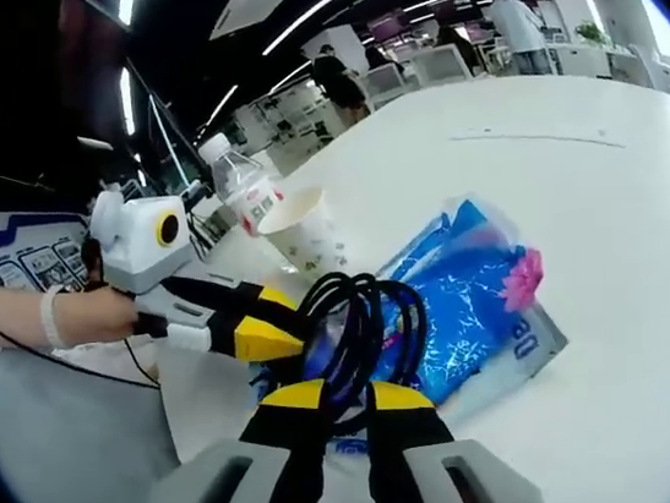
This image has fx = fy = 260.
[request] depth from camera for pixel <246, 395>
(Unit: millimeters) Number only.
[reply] 193
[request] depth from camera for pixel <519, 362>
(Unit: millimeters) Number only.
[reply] 98
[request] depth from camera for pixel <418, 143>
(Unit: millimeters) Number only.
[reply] 411
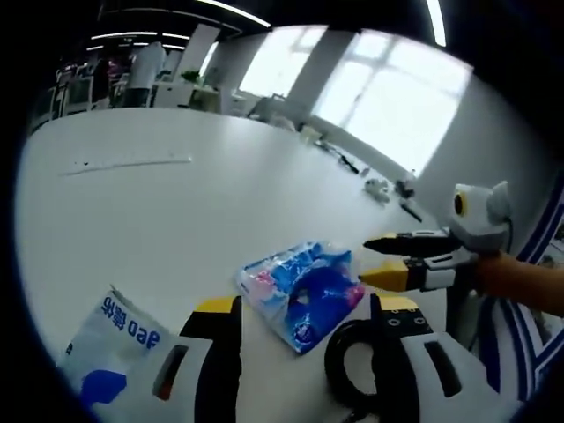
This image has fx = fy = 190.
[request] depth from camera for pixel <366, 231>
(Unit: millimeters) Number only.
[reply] 404
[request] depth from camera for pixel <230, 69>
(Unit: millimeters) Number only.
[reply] 3291
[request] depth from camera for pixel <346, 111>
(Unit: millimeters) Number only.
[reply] 2110
